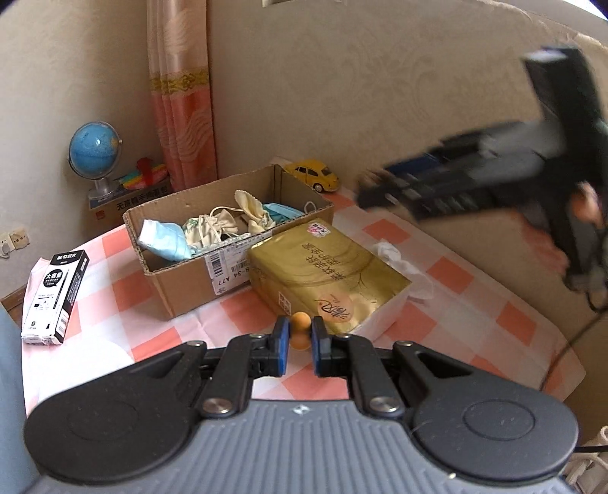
Between the crumpled white tissue located at (395, 255) and the yellow toy car located at (315, 175), the more distant from the lens is the yellow toy car.
As the crow flies, the blue face mask located at (281, 211) to the spot at pixel (373, 280) is 16.1 cm.
Of the pale blue folded cloth located at (163, 239) and the small orange ball located at (301, 330), the one sitting further away is the pale blue folded cloth.
By my estimate, the open cardboard box located at (182, 289) is 25.6 cm from the camera.
By my estimate, the gold tissue pack located at (327, 274) is 24.7 cm from the camera.
